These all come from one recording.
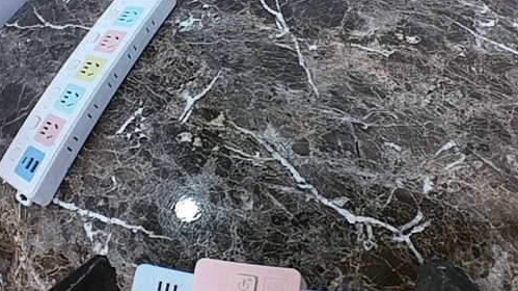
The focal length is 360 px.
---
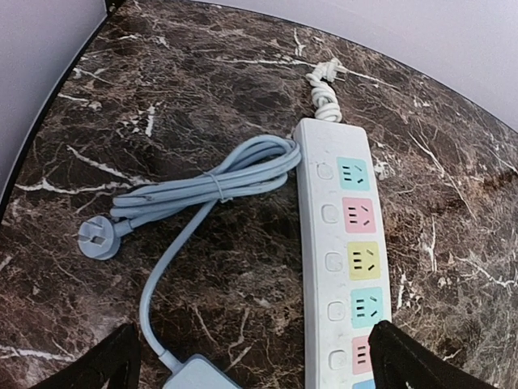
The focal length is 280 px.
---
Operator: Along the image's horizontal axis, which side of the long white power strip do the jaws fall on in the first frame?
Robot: Right
